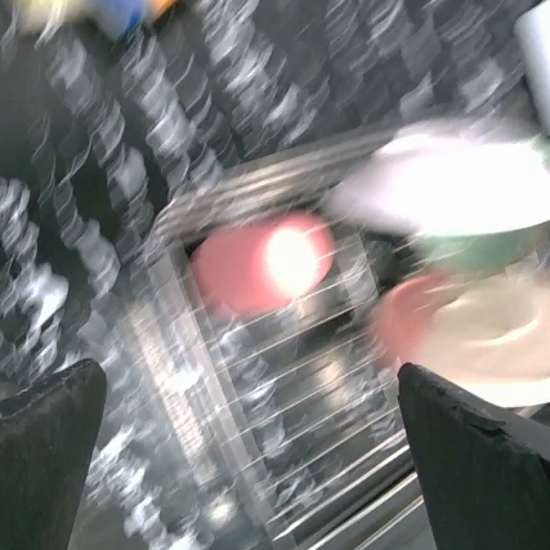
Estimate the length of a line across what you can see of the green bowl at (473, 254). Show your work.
Actual size ≈ 12.1 cm
Edge pixels: (421, 257), (536, 247)
Apparent size = √((536 − 421)² + (257 − 247)²) = 115 px
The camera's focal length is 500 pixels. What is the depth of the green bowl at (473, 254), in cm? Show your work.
Depth = focal length × actual size / apparent size = 500 × 12.1 / 115 = 52.6 cm
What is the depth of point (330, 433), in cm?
51.8
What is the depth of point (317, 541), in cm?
50.7
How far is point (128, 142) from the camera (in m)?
0.434
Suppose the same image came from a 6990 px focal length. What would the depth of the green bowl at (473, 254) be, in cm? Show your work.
Depth = focal length × actual size / apparent size = 6990 × 12.1 / 115 = 735.5 cm
